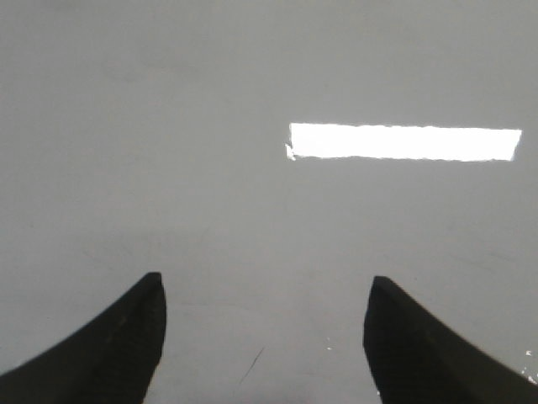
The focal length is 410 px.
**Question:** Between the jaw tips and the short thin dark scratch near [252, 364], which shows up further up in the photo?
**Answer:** the jaw tips

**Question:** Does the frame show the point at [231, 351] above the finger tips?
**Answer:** no

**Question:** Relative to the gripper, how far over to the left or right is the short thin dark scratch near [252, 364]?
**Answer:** left by 0.6 centimetres

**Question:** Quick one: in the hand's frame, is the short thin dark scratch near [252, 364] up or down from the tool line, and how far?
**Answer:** down by 6.6 centimetres

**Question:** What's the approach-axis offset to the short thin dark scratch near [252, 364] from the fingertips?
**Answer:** about 4.7 centimetres

